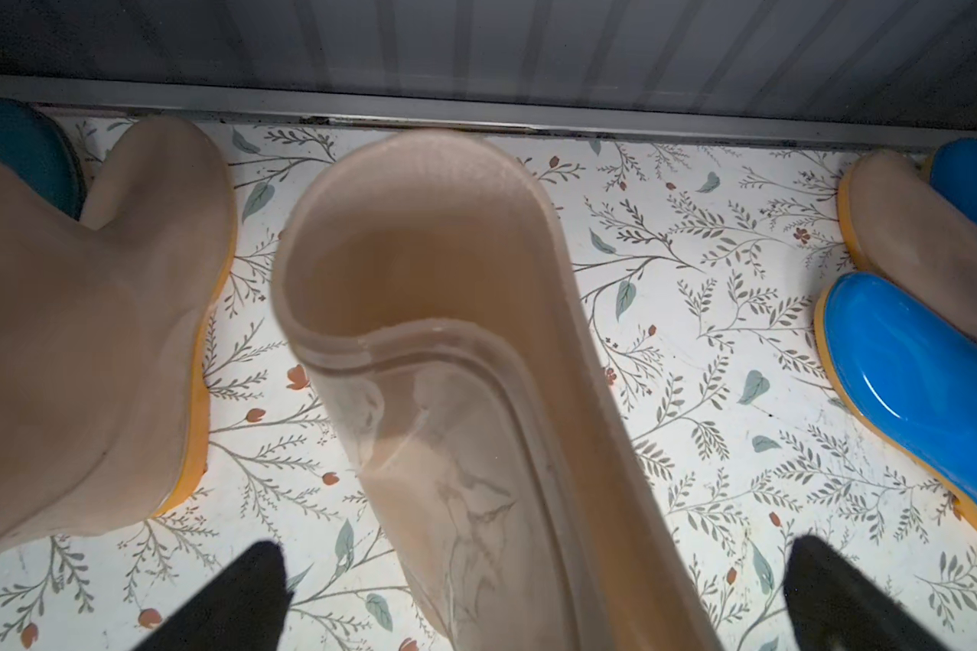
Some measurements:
1. How far in front of the tool tip does the corner boot near [4, 392] sit along the gripper's pointing direction, ignoring sideways offset? Report lengths in millimetres.
roughly 85 millimeters
2. How should I move, left or right, to get my gripper in line with the corner boot near [4, 392]?
left
